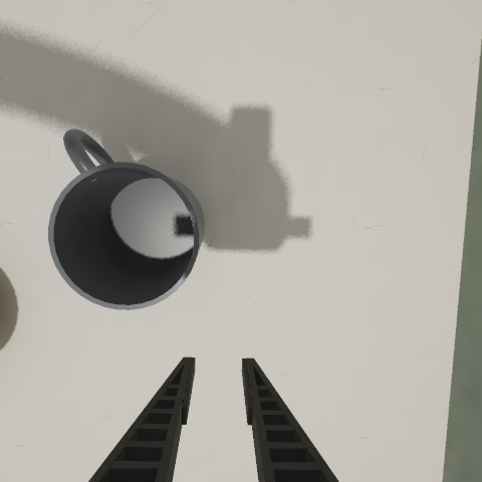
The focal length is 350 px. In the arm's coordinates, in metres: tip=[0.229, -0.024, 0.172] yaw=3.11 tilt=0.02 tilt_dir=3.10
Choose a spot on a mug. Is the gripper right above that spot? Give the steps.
Mug: pixel (123, 229)
Going straight down, the gripper lands at: (216, 265)
Gap right in the image ≈ -0.080 m
Gap up in the image ≈ 0.030 m
Image right, in the arm's axes = (cos(yaw), sin(yaw)) = (cos(3.11), sin(3.11)) = (-1.000, 0.032)
Image up, in the arm's axes = (-sin(yaw), cos(yaw)) = (-0.032, -1.000)
Move = gap right · image right + gap up · image up = -0.080 · (-1.000, 0.032) + 0.030 · (-0.032, -1.000) = (0.079, -0.033) m
New position = tip + move = (0.229, -0.024) + (0.079, -0.033) = (0.308, -0.057) m
Length of the move = √(0.079² + (-0.033)²) = 0.086 m
Lined up (within 0.02 m)? 0.086 ≥ 0.02, so no
